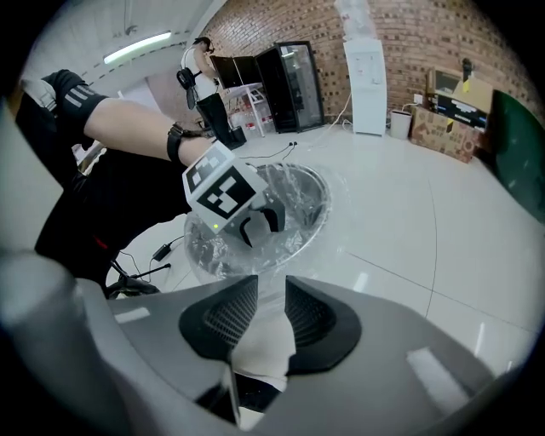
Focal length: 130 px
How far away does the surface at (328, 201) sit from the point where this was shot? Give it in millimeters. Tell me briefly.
Around 162 millimeters.
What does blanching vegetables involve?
Boiling briefly, then cooling in ice water
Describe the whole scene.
This is an indoor room with a glossy white tiled floor and a brick-patterned wall. Black gripper fingers are in the foreground, with a lined bin and a person's arm just beyond them. Another person stands in the background near a dark cabinet, and there are boxes to the right.
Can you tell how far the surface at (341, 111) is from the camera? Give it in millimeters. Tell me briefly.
Close to 1194 millimeters.
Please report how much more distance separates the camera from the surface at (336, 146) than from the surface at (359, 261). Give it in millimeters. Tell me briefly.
Approximately 562 millimeters.
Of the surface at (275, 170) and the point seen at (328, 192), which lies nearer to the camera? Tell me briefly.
the point seen at (328, 192)
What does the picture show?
A fisheye view from a gripper shows a person's arm beside a device with a black-and-white marker, held over a bin with a clear plastic liner.
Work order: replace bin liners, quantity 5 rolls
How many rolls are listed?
5 rolls
